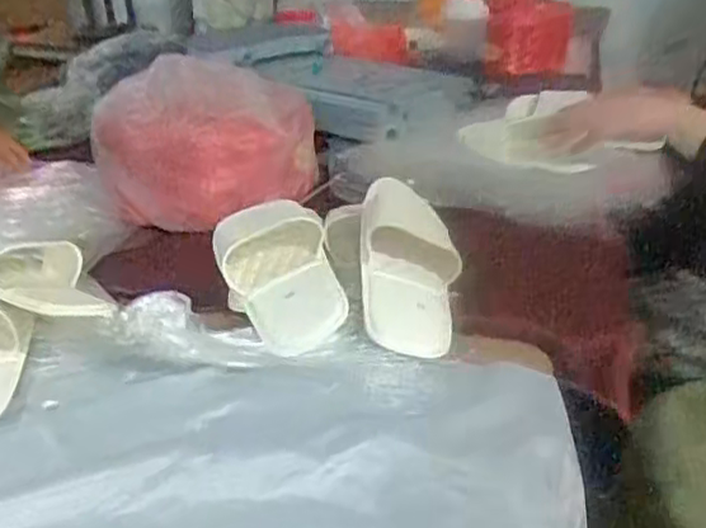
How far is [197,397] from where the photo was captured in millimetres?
638

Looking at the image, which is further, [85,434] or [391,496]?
[85,434]

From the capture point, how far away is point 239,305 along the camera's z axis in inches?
29.79

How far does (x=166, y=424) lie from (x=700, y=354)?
69.2 centimetres

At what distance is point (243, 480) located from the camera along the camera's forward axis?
0.541 metres

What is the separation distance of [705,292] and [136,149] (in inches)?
30.10

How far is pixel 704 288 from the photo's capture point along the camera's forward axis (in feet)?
3.058

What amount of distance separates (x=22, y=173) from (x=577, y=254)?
2.896 ft

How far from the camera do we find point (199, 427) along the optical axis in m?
0.600

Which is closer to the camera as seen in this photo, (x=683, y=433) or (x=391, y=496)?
(x=391, y=496)

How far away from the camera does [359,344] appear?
2.235 ft

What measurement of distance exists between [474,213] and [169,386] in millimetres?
460

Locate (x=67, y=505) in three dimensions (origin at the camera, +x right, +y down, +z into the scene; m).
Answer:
(-0.210, 0.178, 0.534)

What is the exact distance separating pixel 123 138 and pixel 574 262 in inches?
23.74

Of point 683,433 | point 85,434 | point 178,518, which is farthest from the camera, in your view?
point 683,433

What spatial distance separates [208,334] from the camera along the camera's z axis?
27.12 inches

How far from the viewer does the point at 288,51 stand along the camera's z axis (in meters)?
1.478

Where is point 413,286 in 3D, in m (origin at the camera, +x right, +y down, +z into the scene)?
(0.063, 0.023, 0.755)

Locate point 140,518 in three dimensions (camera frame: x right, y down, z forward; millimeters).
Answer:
(-152, 182, 517)

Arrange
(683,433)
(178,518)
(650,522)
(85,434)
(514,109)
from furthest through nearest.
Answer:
(514,109) → (683,433) → (650,522) → (85,434) → (178,518)

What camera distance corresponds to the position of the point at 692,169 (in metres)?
0.843

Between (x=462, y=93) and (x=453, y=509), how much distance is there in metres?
0.937

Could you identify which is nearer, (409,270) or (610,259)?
(409,270)
